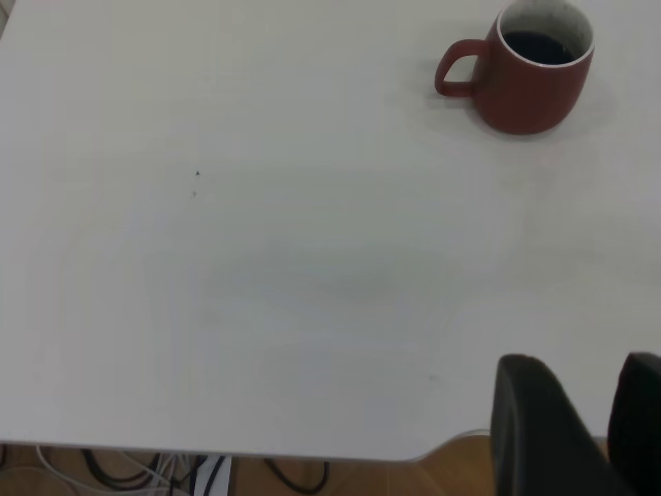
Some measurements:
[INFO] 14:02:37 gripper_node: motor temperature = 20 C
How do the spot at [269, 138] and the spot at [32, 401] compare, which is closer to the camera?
the spot at [32, 401]
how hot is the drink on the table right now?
can't tell from a photo
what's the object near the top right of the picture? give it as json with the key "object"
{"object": "mug"}
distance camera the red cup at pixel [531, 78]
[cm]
approximately 51.8 centimeters
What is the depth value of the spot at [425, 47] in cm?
approximately 63.2 centimeters
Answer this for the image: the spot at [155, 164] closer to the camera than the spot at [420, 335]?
no
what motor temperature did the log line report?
20 C
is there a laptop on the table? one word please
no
